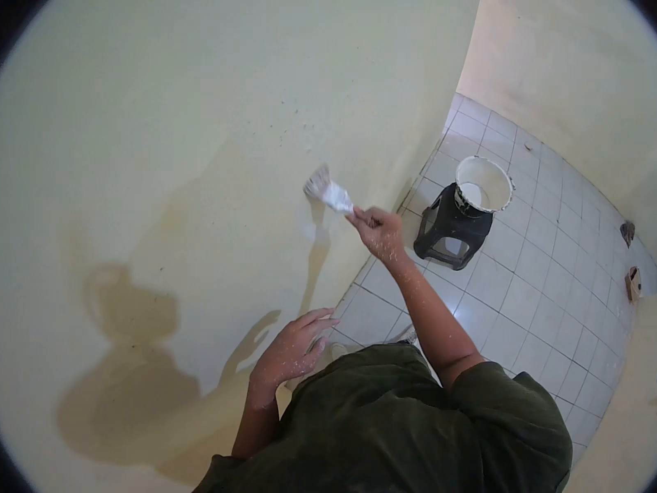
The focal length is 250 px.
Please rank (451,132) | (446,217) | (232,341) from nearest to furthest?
1. (232,341)
2. (446,217)
3. (451,132)

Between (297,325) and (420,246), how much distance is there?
1239 millimetres

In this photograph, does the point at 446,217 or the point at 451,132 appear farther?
the point at 451,132

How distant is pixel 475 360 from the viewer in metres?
0.360

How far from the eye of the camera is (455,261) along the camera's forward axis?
135.7 cm

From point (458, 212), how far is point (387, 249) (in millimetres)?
840

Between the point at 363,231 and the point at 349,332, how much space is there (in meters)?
1.094

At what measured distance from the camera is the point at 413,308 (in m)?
0.430

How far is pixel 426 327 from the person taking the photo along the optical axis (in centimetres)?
40.5

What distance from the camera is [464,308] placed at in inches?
52.66

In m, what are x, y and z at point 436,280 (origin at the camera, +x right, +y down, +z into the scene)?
(0.666, 0.209, 1.445)

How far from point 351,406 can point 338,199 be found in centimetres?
34.5

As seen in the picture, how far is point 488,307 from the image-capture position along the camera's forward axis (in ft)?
4.324

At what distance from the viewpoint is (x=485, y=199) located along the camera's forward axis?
105.1 cm

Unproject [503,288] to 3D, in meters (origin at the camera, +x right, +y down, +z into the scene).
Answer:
(1.141, 0.265, 1.342)

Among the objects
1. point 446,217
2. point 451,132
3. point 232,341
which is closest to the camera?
point 232,341

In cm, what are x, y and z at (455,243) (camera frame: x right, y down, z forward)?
(82.7, -2.1, 149.9)

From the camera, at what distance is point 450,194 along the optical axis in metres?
1.121

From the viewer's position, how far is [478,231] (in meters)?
1.107

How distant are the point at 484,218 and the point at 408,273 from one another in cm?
90.6

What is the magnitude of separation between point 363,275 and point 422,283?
1.107 meters
